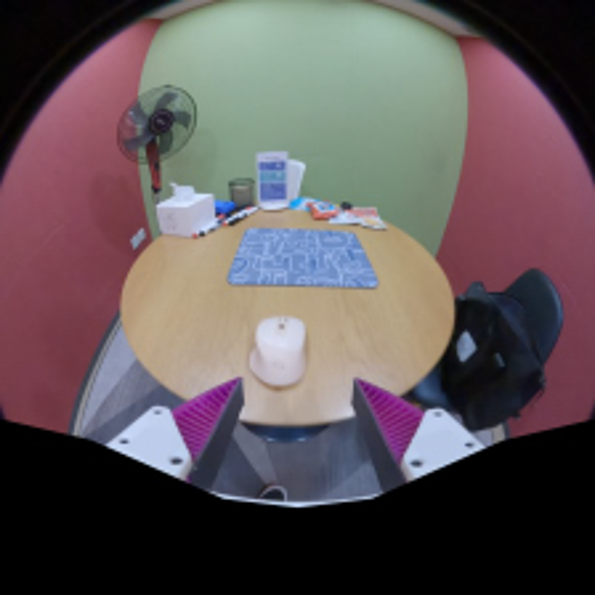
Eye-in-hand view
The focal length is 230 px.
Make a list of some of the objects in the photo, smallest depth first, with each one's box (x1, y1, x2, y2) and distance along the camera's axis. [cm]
- blue patterned mat: [228, 228, 377, 287]; 50.6 cm
- white tissue box: [157, 194, 215, 236]; 54.9 cm
- orange snack packet: [308, 202, 340, 220]; 68.9 cm
- white wall socket: [130, 228, 146, 250]; 144.5 cm

